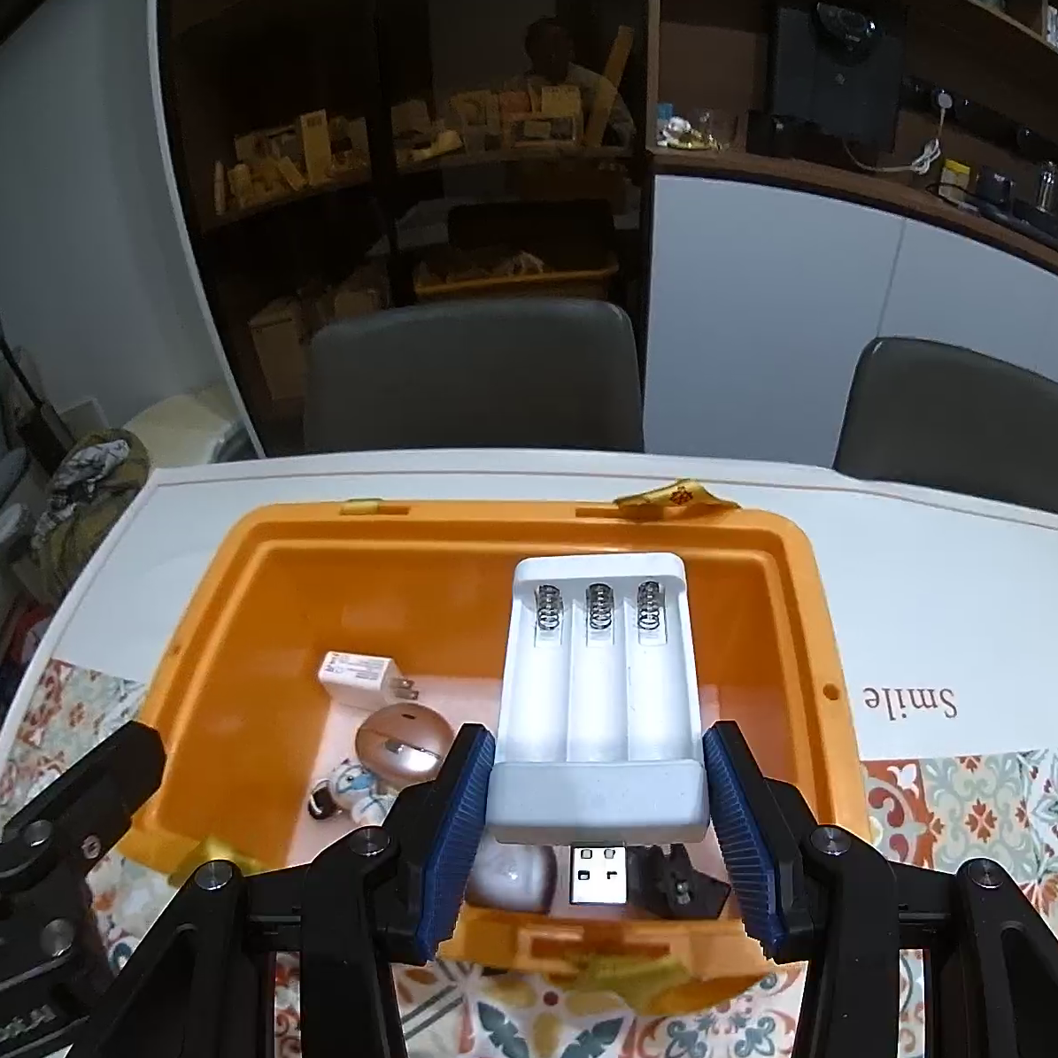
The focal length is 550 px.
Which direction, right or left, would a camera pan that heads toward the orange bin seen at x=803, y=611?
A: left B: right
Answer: B
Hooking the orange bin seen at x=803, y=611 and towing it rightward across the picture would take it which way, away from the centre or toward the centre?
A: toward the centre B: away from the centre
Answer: B
